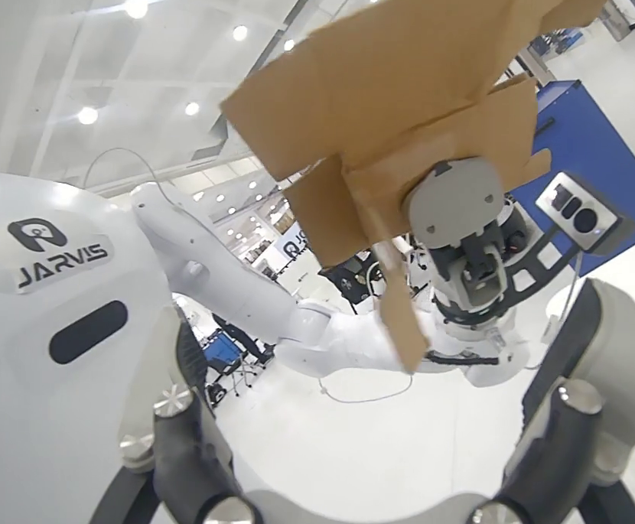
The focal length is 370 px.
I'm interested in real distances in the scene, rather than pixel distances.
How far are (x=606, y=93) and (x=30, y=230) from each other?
5.03 meters

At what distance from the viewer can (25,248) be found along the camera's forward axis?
0.26 m

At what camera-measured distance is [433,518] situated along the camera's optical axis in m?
0.06

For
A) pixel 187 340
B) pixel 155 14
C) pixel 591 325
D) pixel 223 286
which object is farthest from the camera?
pixel 155 14

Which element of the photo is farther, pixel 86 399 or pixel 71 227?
pixel 71 227

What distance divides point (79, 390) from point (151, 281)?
11.3 centimetres

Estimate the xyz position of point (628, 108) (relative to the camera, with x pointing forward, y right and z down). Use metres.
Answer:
(2.925, 2.706, -1.354)

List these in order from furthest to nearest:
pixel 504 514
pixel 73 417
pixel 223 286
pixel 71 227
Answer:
pixel 223 286 > pixel 71 227 > pixel 73 417 > pixel 504 514

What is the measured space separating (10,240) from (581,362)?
1.039ft

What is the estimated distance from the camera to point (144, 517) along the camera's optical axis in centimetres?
7.8

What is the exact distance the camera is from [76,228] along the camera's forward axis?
0.30 m

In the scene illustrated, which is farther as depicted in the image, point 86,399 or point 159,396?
point 86,399

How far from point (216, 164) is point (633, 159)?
6.35 meters

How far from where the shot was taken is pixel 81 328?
0.28 meters

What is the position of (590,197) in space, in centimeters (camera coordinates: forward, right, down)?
(24.3, 19.5, -4.7)

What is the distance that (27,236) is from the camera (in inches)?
10.38

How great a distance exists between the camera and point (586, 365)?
0.239 feet

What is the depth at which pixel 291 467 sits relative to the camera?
2.57 meters

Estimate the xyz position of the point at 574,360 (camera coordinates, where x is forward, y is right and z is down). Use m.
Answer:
(0.076, 0.058, 0.022)

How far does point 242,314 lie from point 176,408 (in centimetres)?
42.0

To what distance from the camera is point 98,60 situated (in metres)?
4.41

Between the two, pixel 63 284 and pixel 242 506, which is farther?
pixel 63 284

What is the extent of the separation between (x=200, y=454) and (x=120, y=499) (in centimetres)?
2.2
